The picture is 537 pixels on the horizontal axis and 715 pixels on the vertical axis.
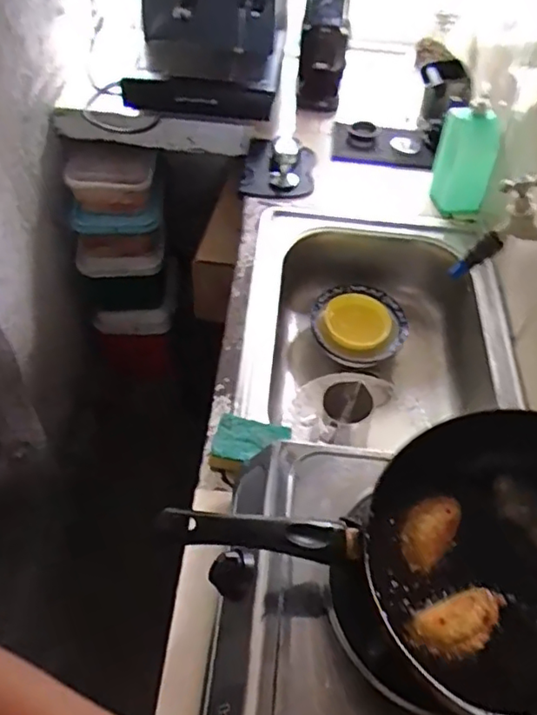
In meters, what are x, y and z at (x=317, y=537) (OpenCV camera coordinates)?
(0.043, 0.156, 0.523)

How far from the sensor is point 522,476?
593 millimetres

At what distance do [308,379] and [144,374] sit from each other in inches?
28.07

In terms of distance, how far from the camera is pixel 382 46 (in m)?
1.39

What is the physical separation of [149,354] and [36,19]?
81.9cm

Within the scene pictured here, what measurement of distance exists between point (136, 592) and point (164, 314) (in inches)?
27.84

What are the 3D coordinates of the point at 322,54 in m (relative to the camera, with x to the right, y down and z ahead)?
(0.123, -0.682, 1.343)

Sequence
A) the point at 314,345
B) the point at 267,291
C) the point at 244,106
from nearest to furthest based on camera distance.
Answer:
the point at 267,291 → the point at 314,345 → the point at 244,106

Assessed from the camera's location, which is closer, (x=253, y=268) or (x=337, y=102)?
(x=253, y=268)

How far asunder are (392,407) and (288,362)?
7.97 inches

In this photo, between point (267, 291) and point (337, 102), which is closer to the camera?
point (267, 291)

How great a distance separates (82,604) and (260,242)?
997 millimetres

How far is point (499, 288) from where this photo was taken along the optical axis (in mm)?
1010

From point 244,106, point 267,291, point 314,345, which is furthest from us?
point 244,106

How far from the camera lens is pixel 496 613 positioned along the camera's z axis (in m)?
0.53

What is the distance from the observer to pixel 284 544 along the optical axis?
0.52 meters

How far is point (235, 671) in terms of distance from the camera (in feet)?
1.84

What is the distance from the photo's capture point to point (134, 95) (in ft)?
4.15

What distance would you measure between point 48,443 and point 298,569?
1084 mm

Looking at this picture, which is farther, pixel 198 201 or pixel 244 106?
pixel 198 201

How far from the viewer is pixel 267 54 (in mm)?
1369

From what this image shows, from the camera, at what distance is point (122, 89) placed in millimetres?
1257

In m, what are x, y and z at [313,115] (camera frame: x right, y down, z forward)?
(0.102, -0.549, 1.359)
